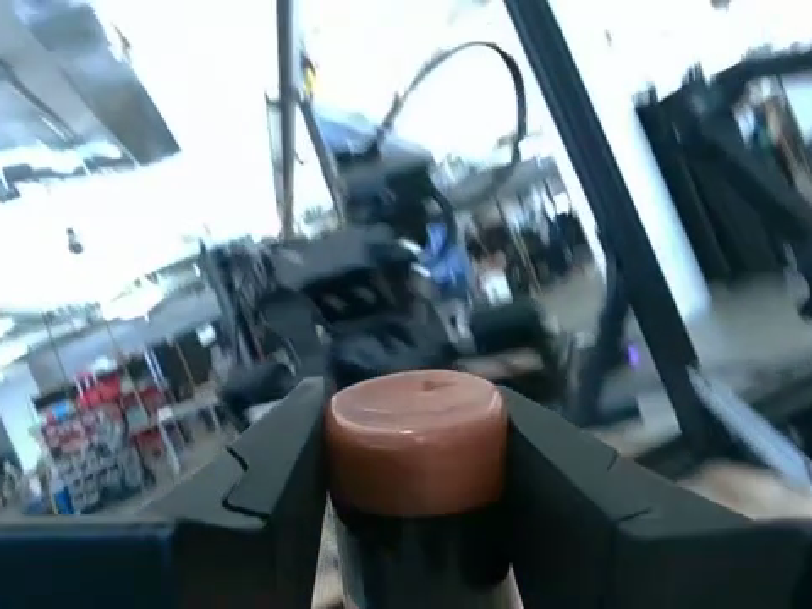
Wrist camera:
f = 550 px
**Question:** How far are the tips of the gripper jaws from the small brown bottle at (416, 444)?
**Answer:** 0.027 metres

